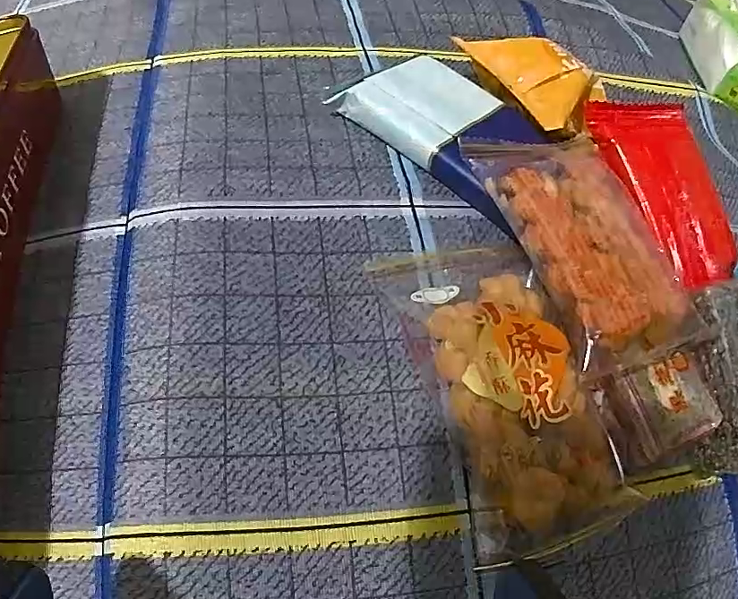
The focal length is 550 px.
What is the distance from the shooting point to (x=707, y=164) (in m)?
0.255

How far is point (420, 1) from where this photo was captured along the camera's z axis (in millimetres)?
293

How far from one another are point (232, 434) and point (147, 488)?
0.093 ft

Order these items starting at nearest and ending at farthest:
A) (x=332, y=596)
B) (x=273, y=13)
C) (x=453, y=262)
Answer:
1. (x=332, y=596)
2. (x=453, y=262)
3. (x=273, y=13)

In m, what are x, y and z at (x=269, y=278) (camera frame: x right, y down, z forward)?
(-0.032, -0.007, 0.176)

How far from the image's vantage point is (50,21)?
0.269 m

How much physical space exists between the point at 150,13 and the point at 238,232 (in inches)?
7.26

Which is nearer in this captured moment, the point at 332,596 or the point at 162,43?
the point at 332,596

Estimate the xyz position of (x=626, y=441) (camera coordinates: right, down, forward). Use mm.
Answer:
(75, 36, 142)

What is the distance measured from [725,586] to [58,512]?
215mm

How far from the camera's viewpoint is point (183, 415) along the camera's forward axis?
14.7cm

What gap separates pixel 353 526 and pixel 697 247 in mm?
162

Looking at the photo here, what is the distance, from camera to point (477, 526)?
5.60 inches

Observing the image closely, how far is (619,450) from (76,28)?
332mm

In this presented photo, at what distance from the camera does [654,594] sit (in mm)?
137

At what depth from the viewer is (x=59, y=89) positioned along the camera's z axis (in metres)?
0.228

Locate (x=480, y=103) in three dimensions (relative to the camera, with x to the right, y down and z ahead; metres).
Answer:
(0.048, -0.083, 0.218)

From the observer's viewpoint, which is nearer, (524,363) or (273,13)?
(524,363)

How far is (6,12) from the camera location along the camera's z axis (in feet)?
0.922

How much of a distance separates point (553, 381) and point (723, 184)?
0.196 m

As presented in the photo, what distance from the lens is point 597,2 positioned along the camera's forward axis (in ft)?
1.171

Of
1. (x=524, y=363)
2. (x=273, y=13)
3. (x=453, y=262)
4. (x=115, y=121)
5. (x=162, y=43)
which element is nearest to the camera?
(x=524, y=363)

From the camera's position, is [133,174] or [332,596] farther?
[133,174]
